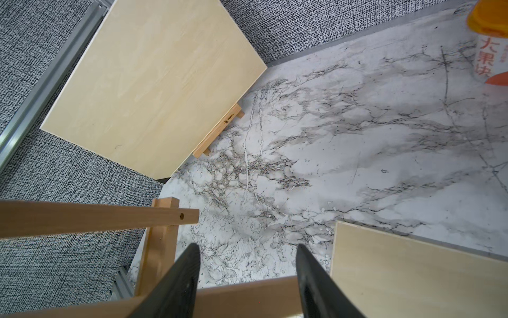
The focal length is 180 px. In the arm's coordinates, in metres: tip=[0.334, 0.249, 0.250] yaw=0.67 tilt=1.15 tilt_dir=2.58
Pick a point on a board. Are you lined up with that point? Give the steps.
Board: pixel (170, 63)
Going straight down, the gripper lands at: (347, 270)
Error right in the image ≈ -0.219 m
Error up in the image ≈ 0.368 m
Image right, in the arm's axes = (cos(yaw), sin(yaw)) = (cos(0.67), sin(0.67)) = (0.784, 0.621)
Image up, in the arm's axes = (-sin(yaw), cos(yaw)) = (-0.621, 0.784)
Move = error right × image right + error up × image up = -0.219 × (0.784, 0.621) + 0.368 × (-0.621, 0.784) = (-0.400, 0.153) m
Goal = tip + move = (0.334, 0.249) + (-0.400, 0.153) = (-0.066, 0.402) m
Length of the move = √((-0.400)² + 0.153²) = 0.428 m
Lined up (within 0.02 m)? 0.428 ≥ 0.02, so no
